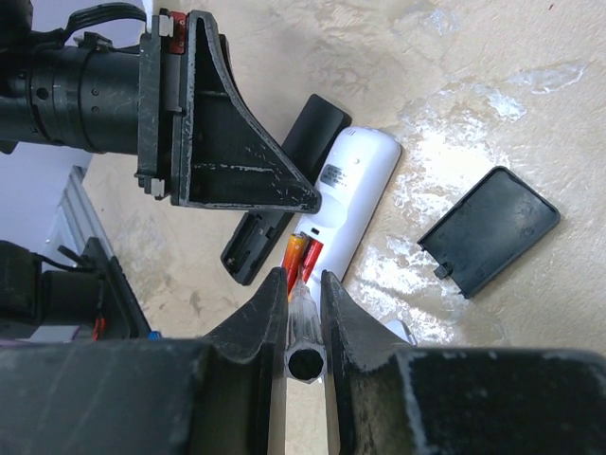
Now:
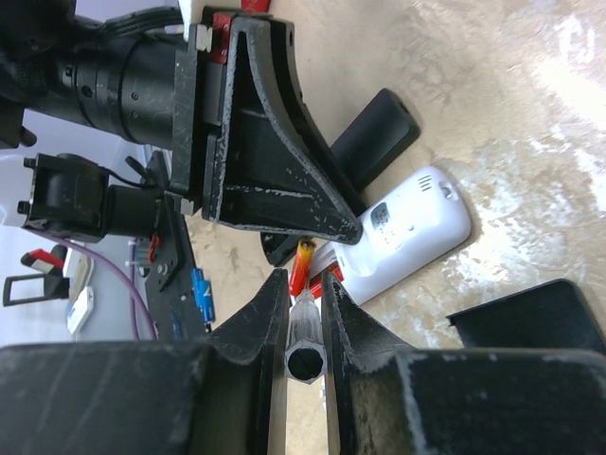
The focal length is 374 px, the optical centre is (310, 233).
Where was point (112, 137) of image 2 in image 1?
[34, 246]
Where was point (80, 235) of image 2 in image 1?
[11, 325]
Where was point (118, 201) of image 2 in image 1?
[55, 284]
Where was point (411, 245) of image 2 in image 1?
[369, 194]
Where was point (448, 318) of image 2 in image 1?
[418, 244]
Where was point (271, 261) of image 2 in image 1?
[239, 280]
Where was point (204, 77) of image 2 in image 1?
[166, 73]
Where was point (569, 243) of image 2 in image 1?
[490, 146]
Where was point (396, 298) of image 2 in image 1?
[368, 256]
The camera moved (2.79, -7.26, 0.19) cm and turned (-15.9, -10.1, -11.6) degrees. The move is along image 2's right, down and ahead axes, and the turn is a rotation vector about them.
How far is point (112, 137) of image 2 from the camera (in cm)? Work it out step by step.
Match in image 1: (34, 246)
Lens distortion: small
Corrected for the turn = (34, 246) rotated by (15.9, 10.1, 11.6) degrees = (128, 98)
Disparity in y = 98 - 137 = -39 px
Pixels from centre = 98 - 233 = -135 px
Depth = (focal length * move down - pixels from centre * move ahead) / disparity = (374 * (-7.26) - (-135) * 0.19) / (-39) = (-2715.24 - (-25.65)) / (-39) = -2689.59 / (-39) = 69.0 cm
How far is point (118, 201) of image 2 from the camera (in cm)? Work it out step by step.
Match in image 1: (55, 284)
Lens distortion: small
Corrected for the turn = (55, 284) rotated by (15.9, 10.1, 11.6) degrees = (144, 138)
Disparity in y = 138 - 201 = -63 px
Pixels from centre = 138 - 233 = -95 px
Depth = (focal length * move down - pixels from centre * move ahead) / disparity = (374 * (-7.26) - (-95) * 0.19) / (-63) = (-2715.24 - (-18.05)) / (-63) = -2697.19 / (-63) = 42.8 cm
